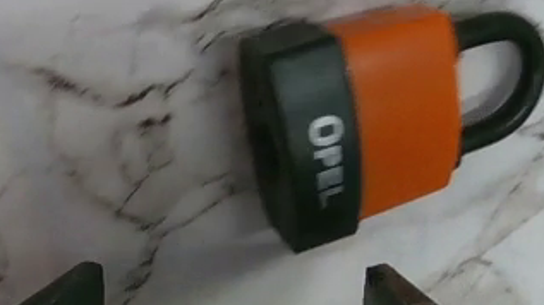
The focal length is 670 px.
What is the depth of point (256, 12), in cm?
14.1
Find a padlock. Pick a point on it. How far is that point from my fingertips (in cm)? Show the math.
Where the fingertips would meet: pixel (234, 281), depth ≈ 14.9 cm
Padlock: pixel (352, 98), depth ≈ 12.8 cm
Ahead = object depth - fingertip depth = 12.8 - 14.9 = -2.1 cm
Right of the fingertips ≈ 2.3 cm
Down from the fingertips ≈ -3.7 cm
Distance = √(ahead² + right² + down²) = √((-2.1)² + 2.3² + (-3.7)²) = 4.8 cm
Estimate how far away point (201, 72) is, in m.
0.143
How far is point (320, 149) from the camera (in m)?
0.129
